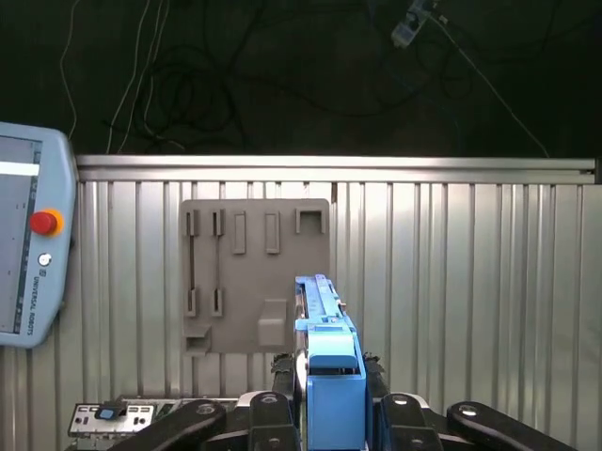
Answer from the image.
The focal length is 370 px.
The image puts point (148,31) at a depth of 1.3 m.
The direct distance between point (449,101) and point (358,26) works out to 0.4 m.
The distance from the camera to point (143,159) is 0.5 m.
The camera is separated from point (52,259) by 0.5 m.
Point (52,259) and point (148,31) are 1.2 m apart.
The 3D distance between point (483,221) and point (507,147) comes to 1.0 m.
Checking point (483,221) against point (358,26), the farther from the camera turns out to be point (358,26).
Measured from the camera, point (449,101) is 1.3 m away.
